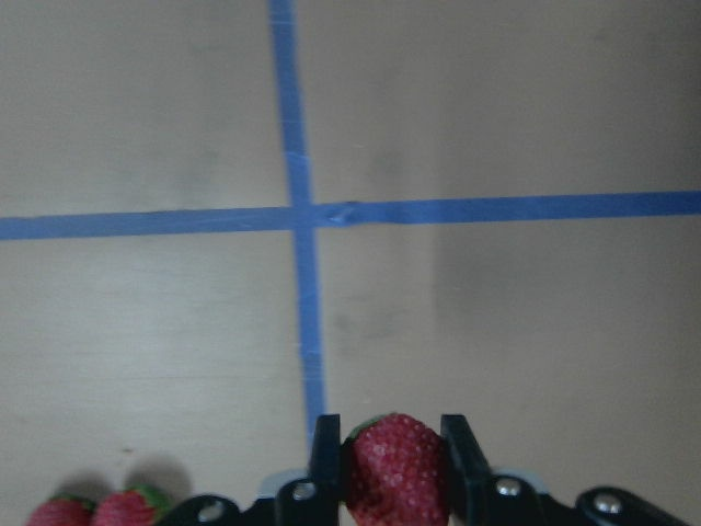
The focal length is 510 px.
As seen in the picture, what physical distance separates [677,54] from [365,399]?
0.626 feet

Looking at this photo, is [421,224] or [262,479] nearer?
[421,224]

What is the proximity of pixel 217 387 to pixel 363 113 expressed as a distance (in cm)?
13.8

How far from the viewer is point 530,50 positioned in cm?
19.8

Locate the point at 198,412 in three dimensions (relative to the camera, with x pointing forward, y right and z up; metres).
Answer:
(0.237, -0.071, -0.069)

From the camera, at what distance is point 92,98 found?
8.16 inches

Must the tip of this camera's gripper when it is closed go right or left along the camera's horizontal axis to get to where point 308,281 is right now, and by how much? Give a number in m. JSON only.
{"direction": "left", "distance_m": 0.031}

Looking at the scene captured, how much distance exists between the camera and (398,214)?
21.4 cm

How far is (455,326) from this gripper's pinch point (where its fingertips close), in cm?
7.7

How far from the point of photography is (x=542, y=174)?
8.19 inches

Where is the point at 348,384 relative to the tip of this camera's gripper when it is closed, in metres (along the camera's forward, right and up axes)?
(0.070, -0.014, 0.003)

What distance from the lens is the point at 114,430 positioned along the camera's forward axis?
0.240m

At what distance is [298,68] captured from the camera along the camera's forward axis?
202 mm

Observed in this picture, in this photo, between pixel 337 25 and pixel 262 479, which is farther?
pixel 262 479

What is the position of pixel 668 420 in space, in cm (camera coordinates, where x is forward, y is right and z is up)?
(23.0, 14.4, -7.1)

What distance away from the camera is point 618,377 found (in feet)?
0.742

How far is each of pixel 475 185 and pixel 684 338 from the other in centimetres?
11.5

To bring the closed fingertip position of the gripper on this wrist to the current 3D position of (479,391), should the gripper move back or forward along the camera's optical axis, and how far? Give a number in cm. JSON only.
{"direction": "forward", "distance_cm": 6.9}

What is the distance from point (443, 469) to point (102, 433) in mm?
179

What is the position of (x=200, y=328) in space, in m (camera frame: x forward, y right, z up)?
(0.227, -0.067, -0.029)

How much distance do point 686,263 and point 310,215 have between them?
160 mm

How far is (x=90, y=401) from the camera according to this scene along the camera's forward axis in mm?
237

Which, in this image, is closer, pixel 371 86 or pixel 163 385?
pixel 371 86

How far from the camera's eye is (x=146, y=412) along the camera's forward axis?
0.237m

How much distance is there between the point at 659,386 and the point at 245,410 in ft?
0.615
